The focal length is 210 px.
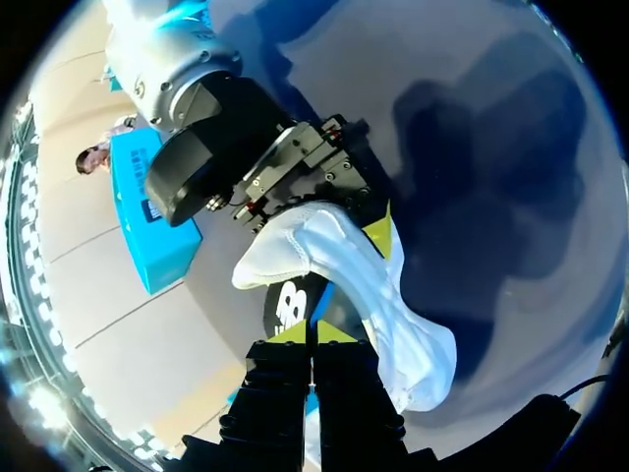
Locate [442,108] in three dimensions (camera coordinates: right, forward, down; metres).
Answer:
(0.101, 0.114, -0.103)

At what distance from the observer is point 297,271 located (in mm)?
107

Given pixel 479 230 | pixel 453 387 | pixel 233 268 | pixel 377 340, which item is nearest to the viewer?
pixel 377 340

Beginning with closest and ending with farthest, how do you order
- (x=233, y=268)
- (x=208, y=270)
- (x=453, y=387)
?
1. (x=453, y=387)
2. (x=233, y=268)
3. (x=208, y=270)

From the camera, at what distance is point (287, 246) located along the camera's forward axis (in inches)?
4.36

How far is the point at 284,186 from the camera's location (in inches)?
8.93

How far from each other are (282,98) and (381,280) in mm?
201

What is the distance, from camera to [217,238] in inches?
13.88

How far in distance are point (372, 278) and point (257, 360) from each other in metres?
0.08

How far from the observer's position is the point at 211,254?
38.8 centimetres

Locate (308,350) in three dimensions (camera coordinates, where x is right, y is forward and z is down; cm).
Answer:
(-0.2, 9.0, 5.3)

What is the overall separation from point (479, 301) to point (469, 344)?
6.4 cm

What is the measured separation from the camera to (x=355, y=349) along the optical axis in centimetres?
8.5

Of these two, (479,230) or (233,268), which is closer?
(479,230)

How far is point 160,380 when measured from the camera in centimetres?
104.6

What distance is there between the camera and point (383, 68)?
0.12m

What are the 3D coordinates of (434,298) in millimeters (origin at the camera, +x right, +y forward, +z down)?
(121, 176, 57)

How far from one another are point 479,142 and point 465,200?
50mm

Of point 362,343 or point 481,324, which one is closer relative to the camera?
point 362,343

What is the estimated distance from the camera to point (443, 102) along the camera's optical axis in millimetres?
111

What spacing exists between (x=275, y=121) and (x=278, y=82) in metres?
0.11

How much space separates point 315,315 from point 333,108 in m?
0.17

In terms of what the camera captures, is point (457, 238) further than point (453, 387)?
No
